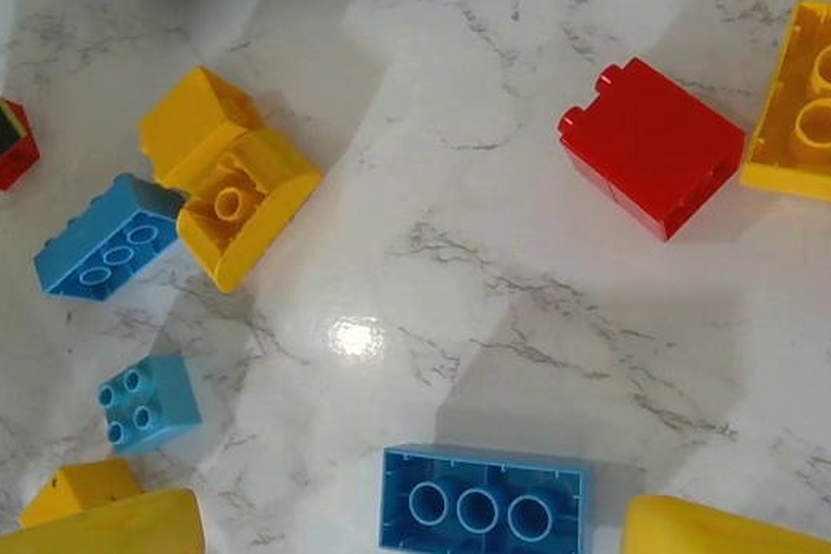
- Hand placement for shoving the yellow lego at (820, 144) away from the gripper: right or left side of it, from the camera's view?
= left
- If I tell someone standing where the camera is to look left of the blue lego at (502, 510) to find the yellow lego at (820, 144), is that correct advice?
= no
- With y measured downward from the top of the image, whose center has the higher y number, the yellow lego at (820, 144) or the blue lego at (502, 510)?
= the blue lego
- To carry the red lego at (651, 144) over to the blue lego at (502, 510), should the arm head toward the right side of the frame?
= no
